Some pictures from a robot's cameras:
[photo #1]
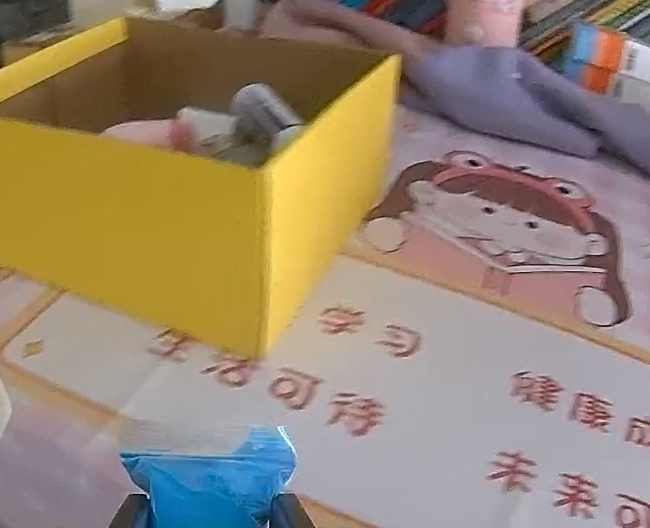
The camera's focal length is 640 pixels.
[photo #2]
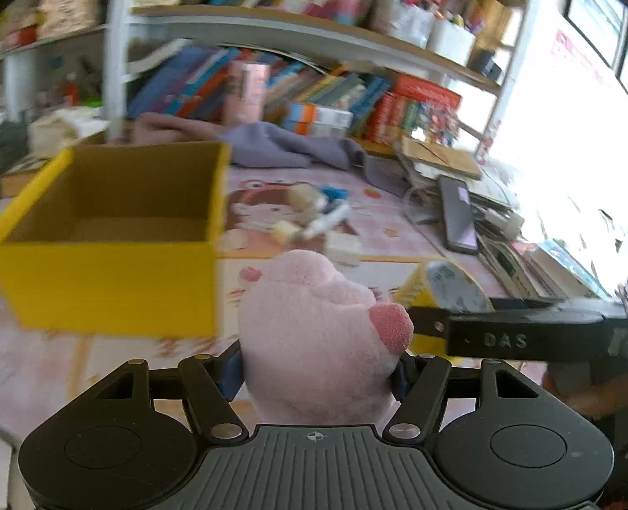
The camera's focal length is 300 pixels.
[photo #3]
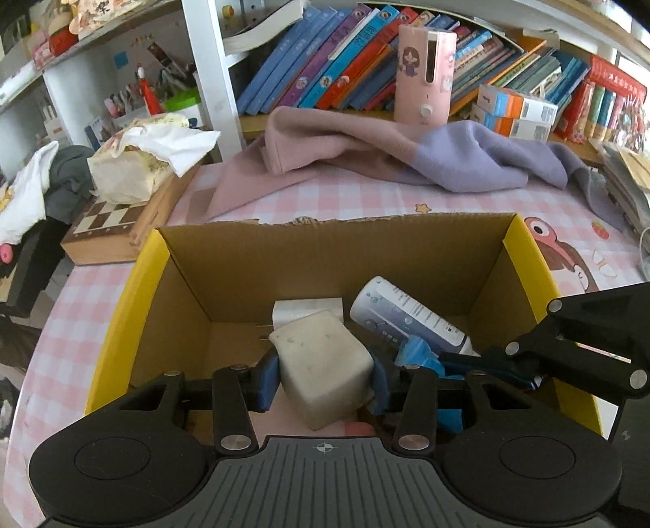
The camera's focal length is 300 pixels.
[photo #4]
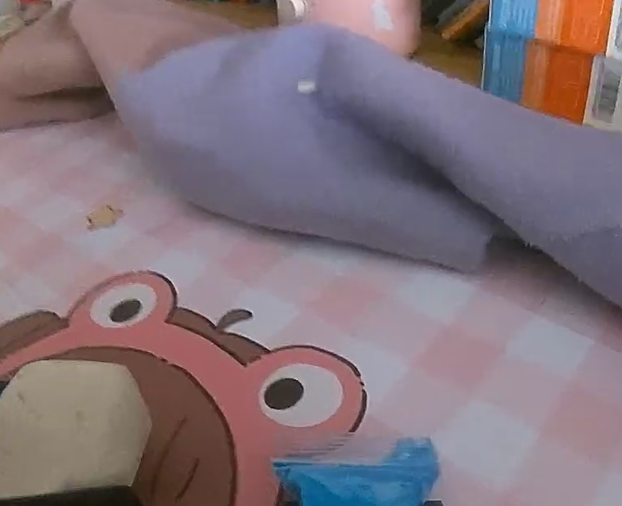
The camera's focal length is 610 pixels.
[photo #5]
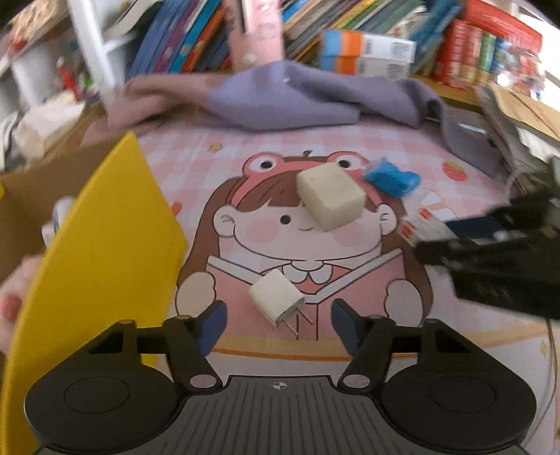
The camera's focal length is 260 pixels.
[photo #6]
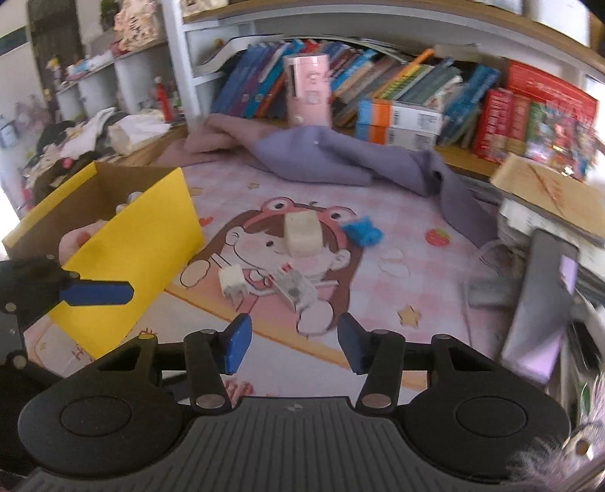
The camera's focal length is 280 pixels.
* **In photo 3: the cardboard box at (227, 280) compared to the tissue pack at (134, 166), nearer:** The cardboard box.
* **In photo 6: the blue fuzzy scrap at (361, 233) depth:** 33.7cm.
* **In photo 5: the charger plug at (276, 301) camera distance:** 16.4cm.
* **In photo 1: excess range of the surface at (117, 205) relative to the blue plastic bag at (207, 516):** 19.3cm.
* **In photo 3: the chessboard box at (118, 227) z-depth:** 29.0cm.
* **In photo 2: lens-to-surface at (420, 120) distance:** 68.7cm.
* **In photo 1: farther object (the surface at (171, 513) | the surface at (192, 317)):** The surface at (192, 317).
